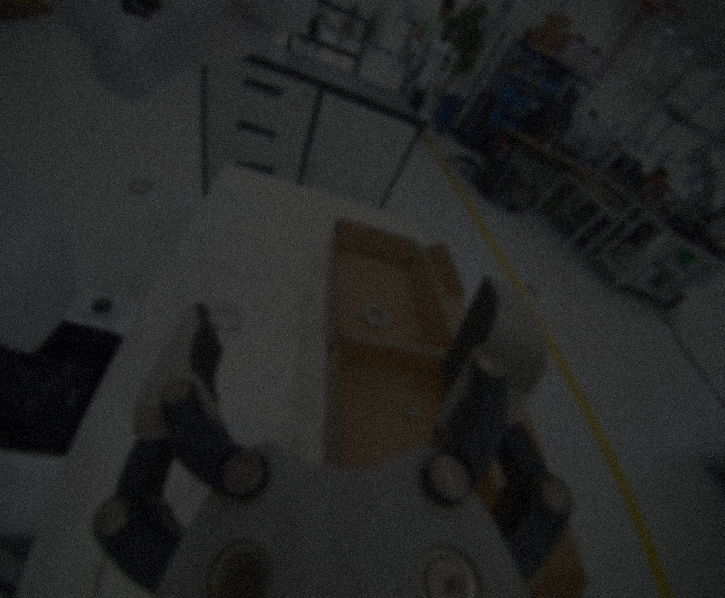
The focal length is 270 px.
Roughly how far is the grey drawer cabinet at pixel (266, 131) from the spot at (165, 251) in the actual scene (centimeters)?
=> 87.7 cm
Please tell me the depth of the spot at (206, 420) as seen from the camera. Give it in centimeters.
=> 7.3 cm
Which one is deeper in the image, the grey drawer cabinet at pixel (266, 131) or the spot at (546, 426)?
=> The spot at (546, 426)
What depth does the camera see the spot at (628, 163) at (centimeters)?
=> 360.0 cm
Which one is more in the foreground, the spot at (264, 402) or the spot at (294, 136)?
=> The spot at (264, 402)
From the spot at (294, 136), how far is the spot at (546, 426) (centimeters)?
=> 191.2 cm
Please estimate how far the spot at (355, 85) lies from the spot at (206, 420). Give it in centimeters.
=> 119.3 cm
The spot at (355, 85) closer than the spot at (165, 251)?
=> Yes
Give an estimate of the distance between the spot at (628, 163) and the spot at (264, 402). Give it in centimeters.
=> 564.0 cm
